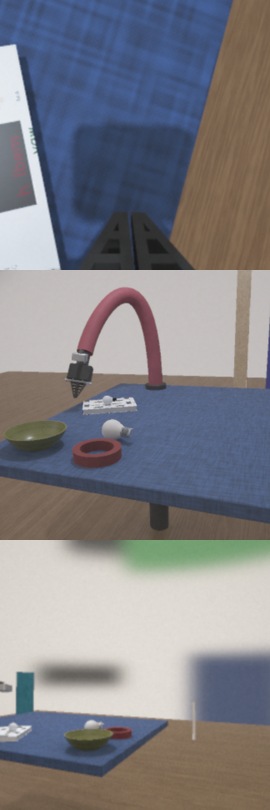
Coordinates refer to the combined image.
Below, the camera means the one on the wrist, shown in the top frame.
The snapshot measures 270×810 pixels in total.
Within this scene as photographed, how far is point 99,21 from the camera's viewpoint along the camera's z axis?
17.0 centimetres

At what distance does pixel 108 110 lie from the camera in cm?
16.9

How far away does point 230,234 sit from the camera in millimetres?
916

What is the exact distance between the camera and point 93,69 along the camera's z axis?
16.8 centimetres

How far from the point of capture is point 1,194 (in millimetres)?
139

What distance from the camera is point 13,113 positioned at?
0.464ft

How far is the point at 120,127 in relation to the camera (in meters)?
0.17

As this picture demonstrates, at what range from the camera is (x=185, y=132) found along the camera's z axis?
179mm

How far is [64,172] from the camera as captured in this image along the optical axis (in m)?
0.16
